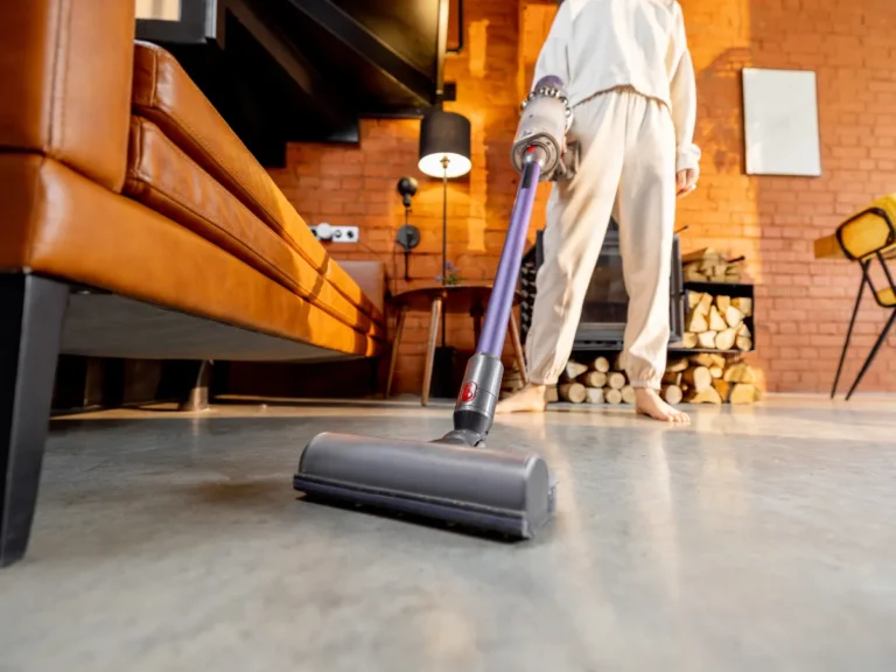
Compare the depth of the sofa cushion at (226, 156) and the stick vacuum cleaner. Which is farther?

the sofa cushion

